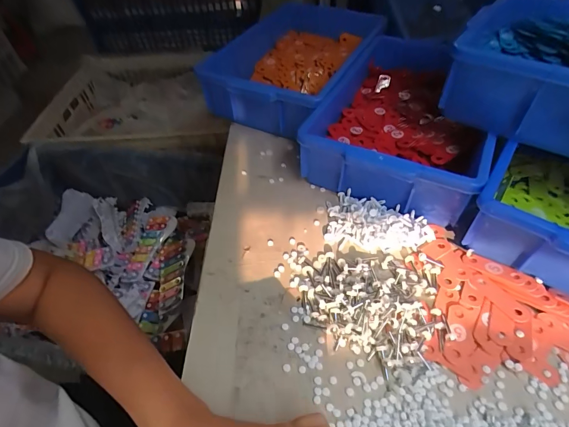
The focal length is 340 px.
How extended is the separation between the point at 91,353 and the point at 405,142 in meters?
0.485

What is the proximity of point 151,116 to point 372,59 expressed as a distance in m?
0.834

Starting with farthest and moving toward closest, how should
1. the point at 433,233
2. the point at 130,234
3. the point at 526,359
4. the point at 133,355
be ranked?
the point at 130,234, the point at 433,233, the point at 526,359, the point at 133,355

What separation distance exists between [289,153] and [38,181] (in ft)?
3.131

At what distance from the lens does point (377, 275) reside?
1.381 feet

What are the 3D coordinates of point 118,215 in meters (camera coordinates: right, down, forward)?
(-0.544, 0.006, 1.112)

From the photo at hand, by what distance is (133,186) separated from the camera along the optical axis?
42.34 inches

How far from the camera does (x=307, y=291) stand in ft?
1.337

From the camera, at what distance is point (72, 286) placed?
354mm

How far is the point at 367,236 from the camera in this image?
451 millimetres

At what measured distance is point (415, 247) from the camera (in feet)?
1.463

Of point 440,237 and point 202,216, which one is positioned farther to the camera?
point 202,216

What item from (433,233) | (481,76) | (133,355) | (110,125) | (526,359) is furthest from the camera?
(110,125)

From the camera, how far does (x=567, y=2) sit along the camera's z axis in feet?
1.658

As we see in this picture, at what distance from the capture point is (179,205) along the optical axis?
1.130m

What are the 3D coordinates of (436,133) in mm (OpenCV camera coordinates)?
(235, -124, 525)

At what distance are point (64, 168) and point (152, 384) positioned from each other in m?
0.998

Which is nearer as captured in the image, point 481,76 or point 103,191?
point 481,76

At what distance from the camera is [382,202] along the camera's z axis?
1.599 feet

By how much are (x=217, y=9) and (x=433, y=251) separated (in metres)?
0.944

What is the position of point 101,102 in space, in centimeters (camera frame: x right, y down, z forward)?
(-69.8, -42.1, 128.9)

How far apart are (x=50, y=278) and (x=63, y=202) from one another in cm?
92.2
